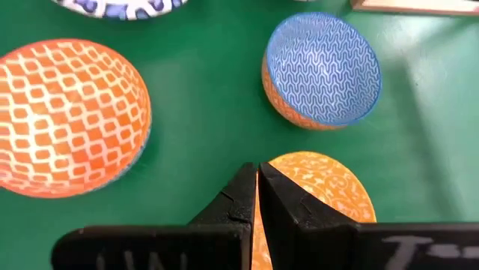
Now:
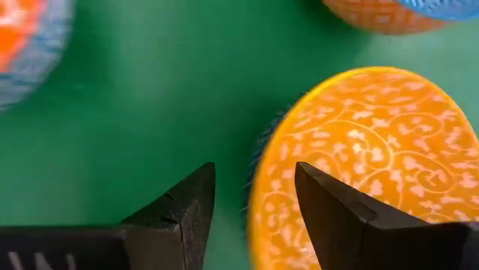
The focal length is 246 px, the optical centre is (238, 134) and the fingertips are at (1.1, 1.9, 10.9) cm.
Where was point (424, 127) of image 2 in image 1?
[340, 183]
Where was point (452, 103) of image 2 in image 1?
[345, 169]
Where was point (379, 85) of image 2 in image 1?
[307, 160]
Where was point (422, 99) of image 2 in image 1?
[332, 167]
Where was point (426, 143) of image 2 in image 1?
[344, 192]
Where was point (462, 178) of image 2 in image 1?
[363, 212]
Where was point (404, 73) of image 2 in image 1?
[316, 154]
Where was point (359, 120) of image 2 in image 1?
[307, 179]
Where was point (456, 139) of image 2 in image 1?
[355, 189]
